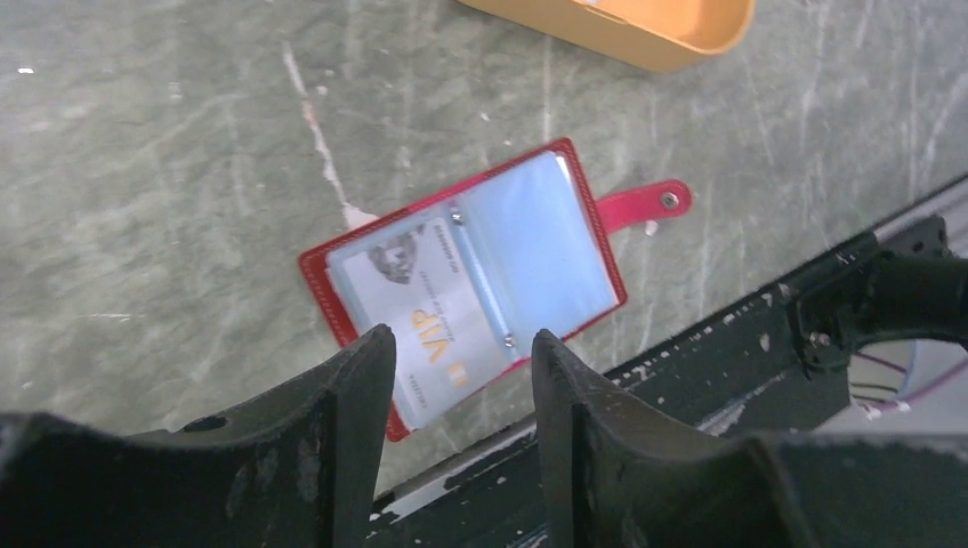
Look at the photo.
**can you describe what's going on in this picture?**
a red binder-like case with a snap strap lies open on a worn grey-green surface, showing a white page with gold lettering on one side and a plain pale page on the other. part of a tan container is visible at the top, and two dark gripper fingers reach in from the bottom. there's also some black hardware along the lower right.

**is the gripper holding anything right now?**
no, it looks open and empty

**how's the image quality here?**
a bit soft and blurry, but evenly lit

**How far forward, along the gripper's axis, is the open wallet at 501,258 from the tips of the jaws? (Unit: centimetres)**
8.7 cm

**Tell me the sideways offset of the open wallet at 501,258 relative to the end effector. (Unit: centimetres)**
1.5 cm to the right

